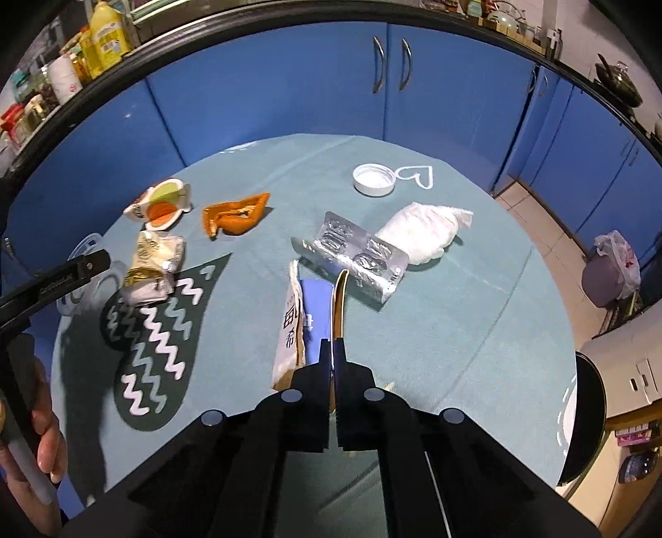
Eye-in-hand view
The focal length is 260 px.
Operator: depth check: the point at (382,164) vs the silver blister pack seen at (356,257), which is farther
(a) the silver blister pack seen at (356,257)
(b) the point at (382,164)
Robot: b
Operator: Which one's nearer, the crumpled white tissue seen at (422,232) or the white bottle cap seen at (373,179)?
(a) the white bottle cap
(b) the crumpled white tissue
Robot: b
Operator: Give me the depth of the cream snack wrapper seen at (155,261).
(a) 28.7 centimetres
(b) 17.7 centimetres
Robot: b
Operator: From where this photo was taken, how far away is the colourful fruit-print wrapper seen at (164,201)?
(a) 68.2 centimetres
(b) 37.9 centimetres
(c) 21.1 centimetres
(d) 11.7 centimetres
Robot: c
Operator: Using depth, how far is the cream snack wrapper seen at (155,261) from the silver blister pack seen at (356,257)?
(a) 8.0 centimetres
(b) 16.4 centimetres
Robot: b
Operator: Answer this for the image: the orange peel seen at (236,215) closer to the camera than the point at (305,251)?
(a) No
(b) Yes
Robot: a
